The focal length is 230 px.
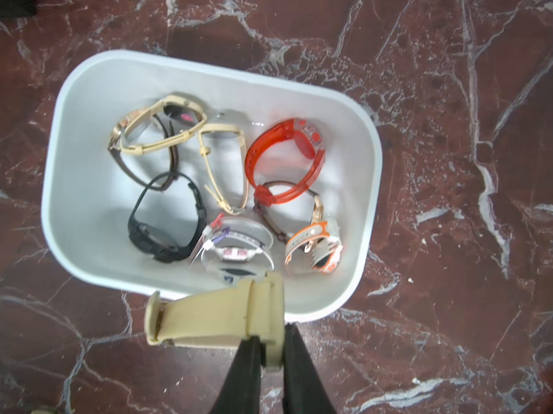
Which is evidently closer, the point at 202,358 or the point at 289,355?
the point at 289,355

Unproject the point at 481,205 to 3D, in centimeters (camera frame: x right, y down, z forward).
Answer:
(21.0, -0.1, 24.6)

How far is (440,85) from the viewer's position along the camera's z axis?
0.239 meters

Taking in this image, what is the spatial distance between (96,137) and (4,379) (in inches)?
10.51

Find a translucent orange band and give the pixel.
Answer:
(285, 161)

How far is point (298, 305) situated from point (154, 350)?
17.1 centimetres

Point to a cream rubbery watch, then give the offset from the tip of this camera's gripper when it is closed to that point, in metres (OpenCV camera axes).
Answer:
(209, 314), offset (-0.023, -0.011, -0.008)

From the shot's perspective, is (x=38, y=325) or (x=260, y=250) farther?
(x=38, y=325)

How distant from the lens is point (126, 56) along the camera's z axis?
166 millimetres

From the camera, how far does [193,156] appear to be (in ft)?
0.756

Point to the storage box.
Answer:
(88, 187)

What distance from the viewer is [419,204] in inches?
9.61

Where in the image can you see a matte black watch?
[162, 230]

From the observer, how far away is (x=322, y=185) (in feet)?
0.775

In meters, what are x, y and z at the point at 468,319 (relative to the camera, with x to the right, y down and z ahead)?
(0.201, 0.109, 0.251)

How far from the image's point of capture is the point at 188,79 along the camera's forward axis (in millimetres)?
179

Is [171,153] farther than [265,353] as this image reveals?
Yes

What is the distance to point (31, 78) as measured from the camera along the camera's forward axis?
8.93 inches

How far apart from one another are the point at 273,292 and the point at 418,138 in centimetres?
23.3

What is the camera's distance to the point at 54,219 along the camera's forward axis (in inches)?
6.80

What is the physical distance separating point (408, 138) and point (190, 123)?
0.717ft
